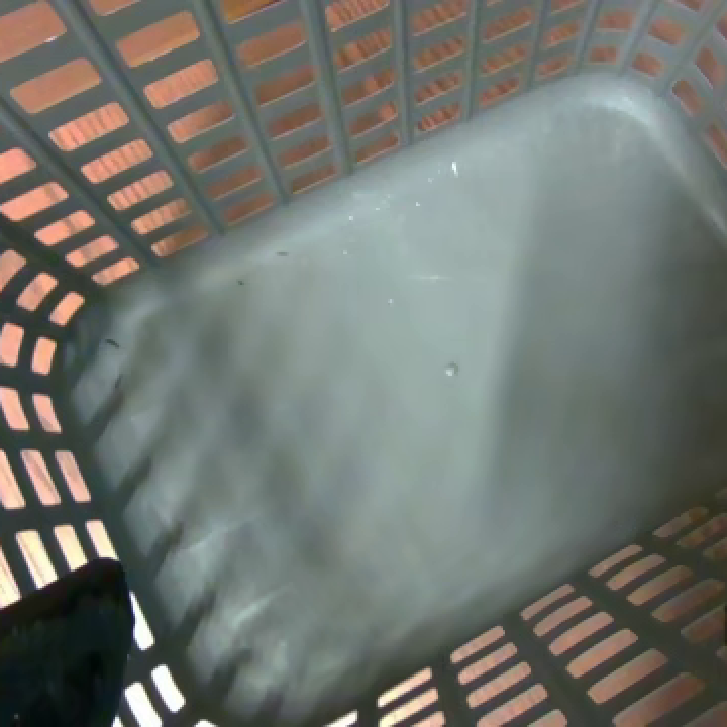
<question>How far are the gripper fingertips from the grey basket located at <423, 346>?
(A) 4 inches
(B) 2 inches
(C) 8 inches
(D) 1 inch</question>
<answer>C</answer>
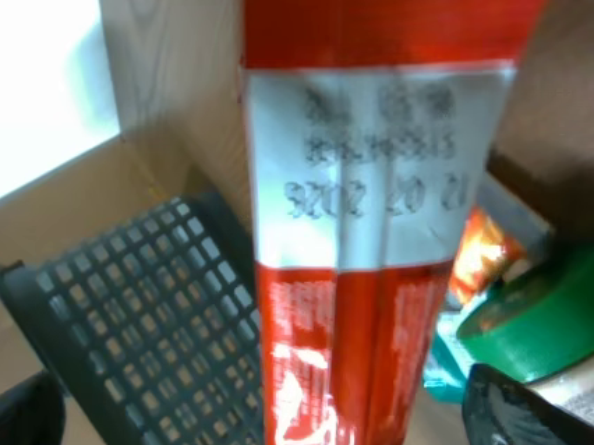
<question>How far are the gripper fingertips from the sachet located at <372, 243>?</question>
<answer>2 inches</answer>
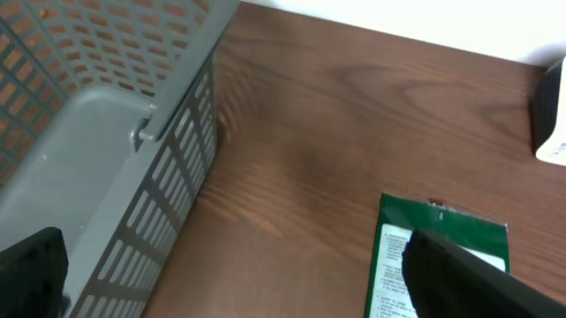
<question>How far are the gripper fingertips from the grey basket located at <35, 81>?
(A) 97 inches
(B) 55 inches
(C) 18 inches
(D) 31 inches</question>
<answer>C</answer>
